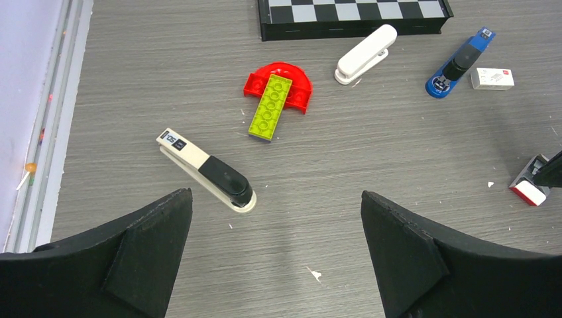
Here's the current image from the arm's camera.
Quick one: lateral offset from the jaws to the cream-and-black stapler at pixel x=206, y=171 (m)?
Left 0.08 m.
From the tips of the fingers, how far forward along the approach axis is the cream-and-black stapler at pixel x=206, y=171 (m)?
0.12 m.
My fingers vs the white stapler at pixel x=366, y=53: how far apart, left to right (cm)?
Right 13 cm.
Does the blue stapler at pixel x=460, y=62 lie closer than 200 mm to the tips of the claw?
No.
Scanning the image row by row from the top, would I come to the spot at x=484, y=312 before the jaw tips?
No.
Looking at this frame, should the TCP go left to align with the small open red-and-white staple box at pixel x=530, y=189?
No.
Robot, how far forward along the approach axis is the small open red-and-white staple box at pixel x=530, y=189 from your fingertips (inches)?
5 in.
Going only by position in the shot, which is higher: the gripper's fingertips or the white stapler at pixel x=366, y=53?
The white stapler at pixel x=366, y=53.
